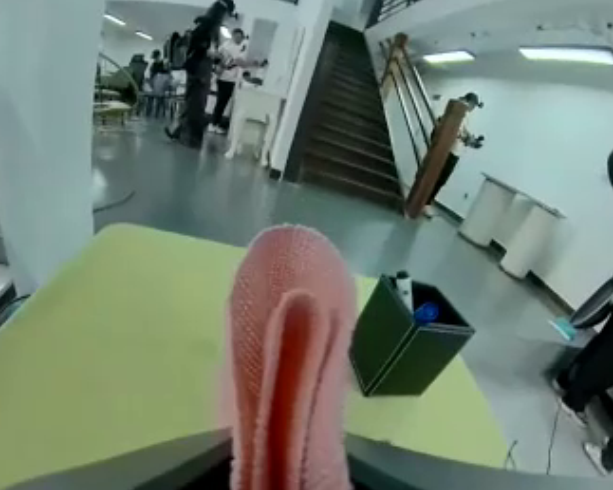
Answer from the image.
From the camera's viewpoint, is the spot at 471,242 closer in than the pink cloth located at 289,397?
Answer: no
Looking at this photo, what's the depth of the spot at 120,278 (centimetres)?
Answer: 33.5 centimetres
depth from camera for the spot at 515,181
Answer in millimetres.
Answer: 2965 millimetres
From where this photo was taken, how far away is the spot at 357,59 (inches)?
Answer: 174.2 inches
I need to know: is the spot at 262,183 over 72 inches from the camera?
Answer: yes
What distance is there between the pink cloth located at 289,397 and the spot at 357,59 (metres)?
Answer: 5.409 metres
